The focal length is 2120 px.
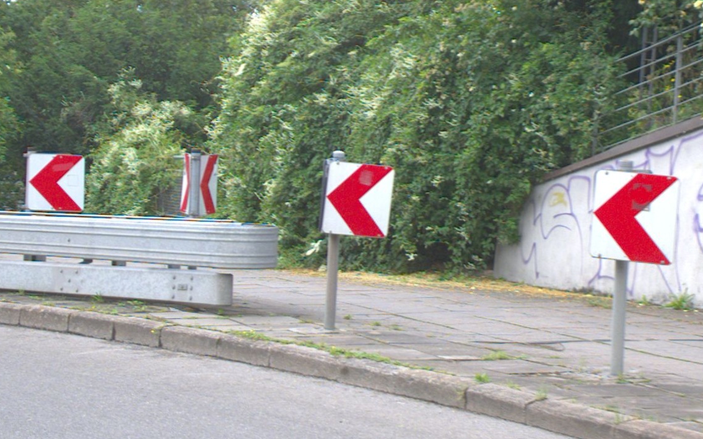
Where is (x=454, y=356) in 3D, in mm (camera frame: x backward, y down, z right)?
(-13668, 876, 664)

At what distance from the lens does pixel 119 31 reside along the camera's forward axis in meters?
37.9

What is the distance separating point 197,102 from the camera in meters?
36.2

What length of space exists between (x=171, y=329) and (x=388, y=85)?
721 cm

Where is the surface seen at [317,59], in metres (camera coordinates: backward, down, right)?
(-23.12, -1.74, -0.37)

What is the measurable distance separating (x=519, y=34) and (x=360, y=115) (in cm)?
250

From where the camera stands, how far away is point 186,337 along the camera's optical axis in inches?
595

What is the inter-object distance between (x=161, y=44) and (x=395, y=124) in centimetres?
1636

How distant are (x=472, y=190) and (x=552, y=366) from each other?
794 centimetres

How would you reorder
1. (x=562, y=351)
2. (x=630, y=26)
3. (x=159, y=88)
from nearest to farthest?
(x=562, y=351) → (x=630, y=26) → (x=159, y=88)

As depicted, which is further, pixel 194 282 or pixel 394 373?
pixel 194 282

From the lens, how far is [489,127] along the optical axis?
67.2 feet

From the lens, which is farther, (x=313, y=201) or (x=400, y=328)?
(x=313, y=201)

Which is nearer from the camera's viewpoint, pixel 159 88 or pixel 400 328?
pixel 400 328

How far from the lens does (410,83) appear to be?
21.3 metres

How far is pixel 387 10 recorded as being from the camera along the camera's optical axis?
2317cm

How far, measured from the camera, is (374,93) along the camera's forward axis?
2247 centimetres

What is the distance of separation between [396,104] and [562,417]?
10.2m

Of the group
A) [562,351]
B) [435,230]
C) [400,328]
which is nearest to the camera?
[562,351]

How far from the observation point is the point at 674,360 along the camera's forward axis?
13.7 meters

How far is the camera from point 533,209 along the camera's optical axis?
20.9 meters

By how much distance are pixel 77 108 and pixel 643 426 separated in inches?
1085

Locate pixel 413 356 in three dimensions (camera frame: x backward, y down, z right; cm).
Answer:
(-1415, 90, 41)
